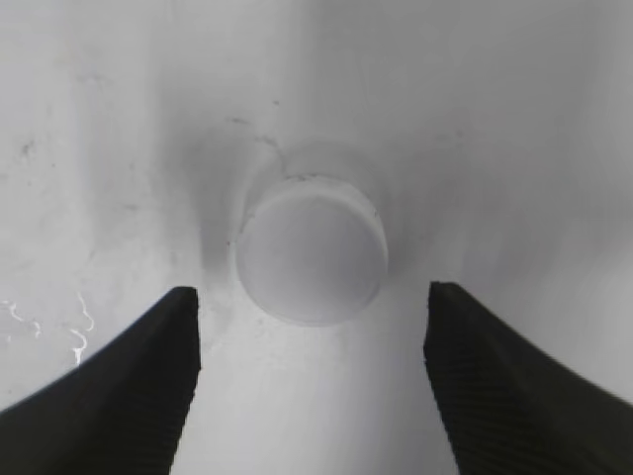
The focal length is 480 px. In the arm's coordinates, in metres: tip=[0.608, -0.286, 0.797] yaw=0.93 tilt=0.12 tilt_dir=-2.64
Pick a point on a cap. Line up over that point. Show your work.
Cap: at (312, 255)
Going straight down, the gripper lands at: (315, 312)
Gap right in the image ~ -0.001 m
Gap up in the image ~ 0.015 m
Image right, in the arm's axes = (cos(yaw), sin(yaw)) = (cos(0.93), sin(0.93)) = (0.598, 0.802)
Image up, in the arm's axes = (-sin(yaw), cos(yaw)) = (-0.802, 0.598)
Move = gap right * image right + gap up * image up = -0.001 * (0.598, 0.802) + 0.015 * (-0.802, 0.598) = (-0.013, 0.008) m
Target = tip + move = (0.608, -0.286) + (-0.013, 0.008) = (0.595, -0.278) m
Distance to move = sqrt((-0.013)**2 + 0.008**2) = 0.015 m
Lined up before the move (within 0.02 m)? 0.015 < 0.02, so yes
